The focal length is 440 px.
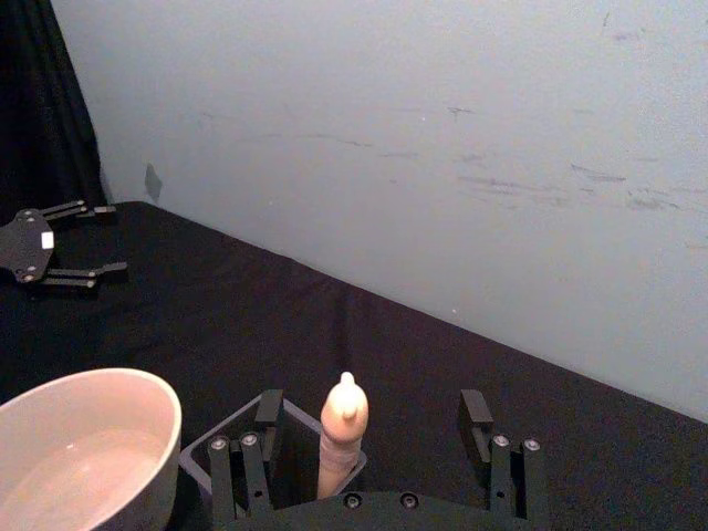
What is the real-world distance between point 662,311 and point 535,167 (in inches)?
5.91

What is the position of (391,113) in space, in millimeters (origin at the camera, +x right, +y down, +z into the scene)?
(39, -151, 430)

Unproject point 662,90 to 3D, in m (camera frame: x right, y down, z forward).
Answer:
(0.208, -0.118, 0.289)

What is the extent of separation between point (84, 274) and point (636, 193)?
0.431m

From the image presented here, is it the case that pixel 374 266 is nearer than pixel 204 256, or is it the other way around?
pixel 374 266

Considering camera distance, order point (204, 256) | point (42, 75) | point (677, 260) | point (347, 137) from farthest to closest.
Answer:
point (42, 75) > point (204, 256) > point (347, 137) > point (677, 260)

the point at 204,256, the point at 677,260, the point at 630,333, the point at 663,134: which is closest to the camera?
the point at 663,134

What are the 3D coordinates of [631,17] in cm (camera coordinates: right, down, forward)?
(18.5, -16.5, 28.6)

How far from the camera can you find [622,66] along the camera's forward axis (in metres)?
0.298

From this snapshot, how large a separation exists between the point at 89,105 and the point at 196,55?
1.347 ft

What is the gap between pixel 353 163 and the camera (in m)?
0.483

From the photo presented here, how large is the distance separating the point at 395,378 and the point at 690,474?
223 mm

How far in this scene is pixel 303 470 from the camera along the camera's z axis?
0.212 meters

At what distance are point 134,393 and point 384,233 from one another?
0.296m

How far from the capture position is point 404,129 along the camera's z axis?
426 mm

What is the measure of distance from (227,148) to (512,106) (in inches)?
16.19

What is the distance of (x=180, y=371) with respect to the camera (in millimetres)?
410

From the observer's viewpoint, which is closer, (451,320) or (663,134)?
(663,134)

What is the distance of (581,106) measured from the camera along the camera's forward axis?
1.059ft

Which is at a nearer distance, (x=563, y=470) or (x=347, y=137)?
(x=563, y=470)

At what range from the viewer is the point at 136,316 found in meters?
0.495

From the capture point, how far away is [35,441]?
0.290m

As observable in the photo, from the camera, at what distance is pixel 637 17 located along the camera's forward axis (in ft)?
0.930
